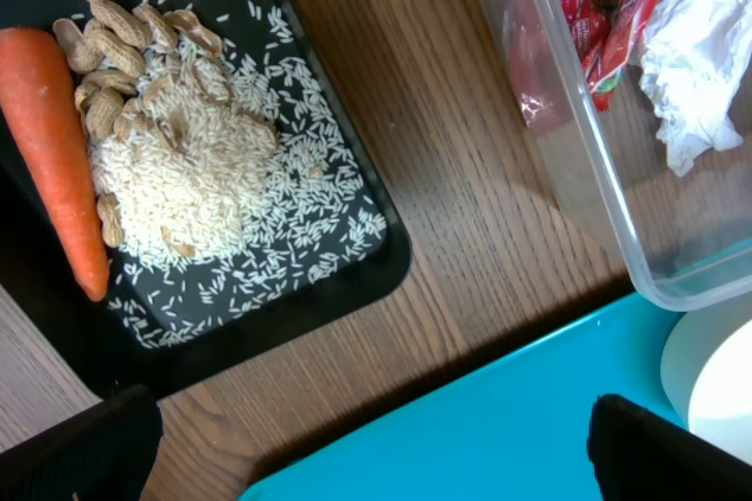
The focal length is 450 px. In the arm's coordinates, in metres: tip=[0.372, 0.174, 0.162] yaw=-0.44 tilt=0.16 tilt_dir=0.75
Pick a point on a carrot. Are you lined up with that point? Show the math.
Carrot: at (32, 82)
Going straight down, the gripper lands at: (357, 222)
Gap right in the image: about -0.144 m
Gap up in the image: about 0.071 m
Image right, in the arm's axes = (cos(yaw), sin(yaw)) = (cos(-0.44), sin(-0.44)) = (0.905, -0.426)
Image up, in the arm's axes = (-sin(yaw), cos(yaw)) = (0.426, 0.905)
Move = gap right * image right + gap up * image up = -0.144 * (0.905, -0.426) + 0.071 * (0.426, 0.905) = (-0.100, 0.126) m
New position = tip + move = (0.372, 0.174) + (-0.100, 0.126) = (0.272, 0.300) m
Distance to move = sqrt((-0.100)^2 + 0.126^2) = 0.161 m
Lined up (within 0.02 m)? 0.161 >= 0.02, so no
